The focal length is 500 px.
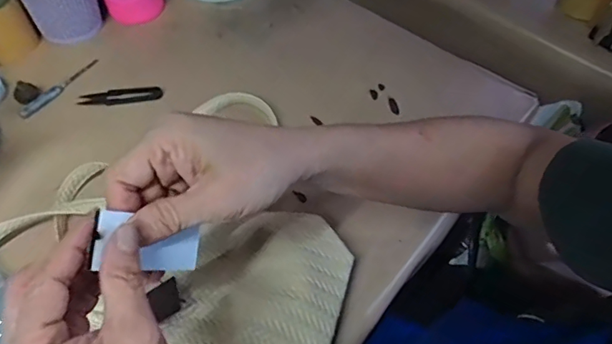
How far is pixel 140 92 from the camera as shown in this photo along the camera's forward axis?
2.083 ft

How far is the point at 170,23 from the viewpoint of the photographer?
722mm

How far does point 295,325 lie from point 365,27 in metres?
0.435

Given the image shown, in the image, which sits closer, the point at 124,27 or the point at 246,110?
the point at 246,110

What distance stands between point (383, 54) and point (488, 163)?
33.3cm

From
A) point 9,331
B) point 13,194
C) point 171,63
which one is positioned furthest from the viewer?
point 171,63

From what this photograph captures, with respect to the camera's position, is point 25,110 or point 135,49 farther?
point 135,49

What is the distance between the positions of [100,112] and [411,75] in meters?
0.394

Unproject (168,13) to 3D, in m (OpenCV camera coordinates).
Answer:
(-0.198, -0.229, 0.734)

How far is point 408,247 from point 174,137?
0.309 metres

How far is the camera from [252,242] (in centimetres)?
46.0

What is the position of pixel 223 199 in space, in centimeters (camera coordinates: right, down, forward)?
(-4.5, 1.5, 27.4)

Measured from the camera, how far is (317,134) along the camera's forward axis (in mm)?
317

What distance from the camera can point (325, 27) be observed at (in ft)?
2.263

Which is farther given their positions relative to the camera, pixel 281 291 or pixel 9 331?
pixel 281 291

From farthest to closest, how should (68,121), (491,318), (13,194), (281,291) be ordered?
(68,121), (13,194), (281,291), (491,318)

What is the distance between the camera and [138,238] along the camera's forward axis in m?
0.270

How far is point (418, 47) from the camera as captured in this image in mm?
687

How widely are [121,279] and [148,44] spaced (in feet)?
1.683

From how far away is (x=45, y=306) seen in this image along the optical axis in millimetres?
236

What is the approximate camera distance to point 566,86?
77.3 cm

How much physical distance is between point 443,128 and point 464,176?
40 millimetres

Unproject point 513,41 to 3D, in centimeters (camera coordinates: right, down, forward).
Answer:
(33.1, -20.9, 79.0)
